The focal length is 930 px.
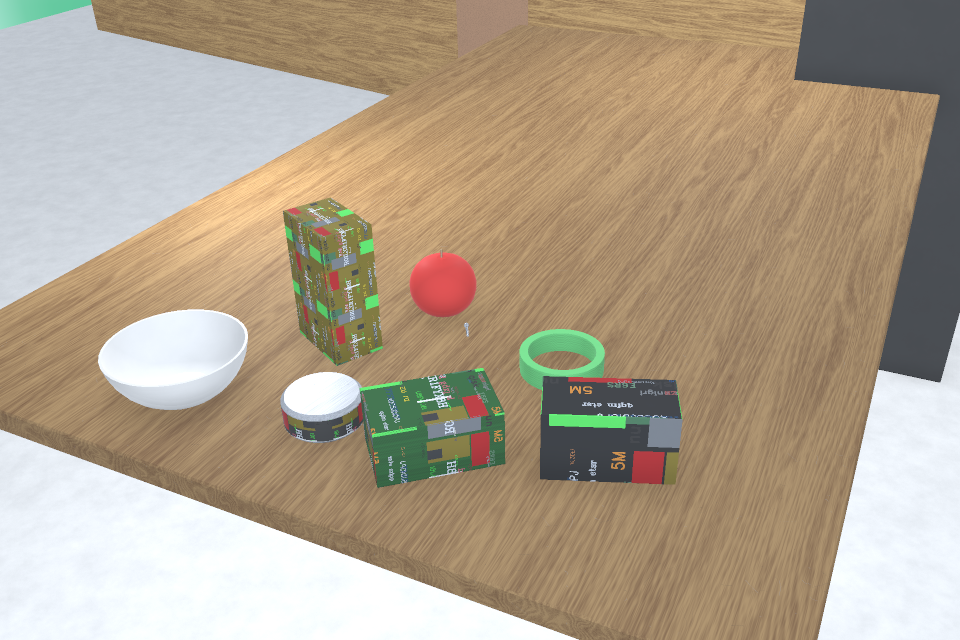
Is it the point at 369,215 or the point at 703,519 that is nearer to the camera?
the point at 703,519

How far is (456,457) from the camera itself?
2.919ft

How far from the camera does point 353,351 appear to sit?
3.517 feet

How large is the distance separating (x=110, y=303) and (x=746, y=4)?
7.991ft

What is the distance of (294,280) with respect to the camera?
1091 millimetres

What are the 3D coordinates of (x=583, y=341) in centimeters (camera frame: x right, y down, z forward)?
(11.8, 2.5, 106.4)

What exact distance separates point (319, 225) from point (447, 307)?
194mm

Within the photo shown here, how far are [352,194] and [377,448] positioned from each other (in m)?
0.721

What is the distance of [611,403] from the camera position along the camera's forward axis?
861 millimetres

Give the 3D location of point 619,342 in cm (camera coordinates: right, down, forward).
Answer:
(16.4, 2.6, 109.6)

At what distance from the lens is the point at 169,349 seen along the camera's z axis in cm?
106.6

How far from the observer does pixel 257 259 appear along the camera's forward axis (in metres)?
1.306

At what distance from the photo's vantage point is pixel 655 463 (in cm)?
86.7

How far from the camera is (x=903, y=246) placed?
129.3 cm

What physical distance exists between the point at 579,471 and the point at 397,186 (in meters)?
0.771

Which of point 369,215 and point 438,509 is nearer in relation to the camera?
point 438,509

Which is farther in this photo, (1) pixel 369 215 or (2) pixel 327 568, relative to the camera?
(2) pixel 327 568
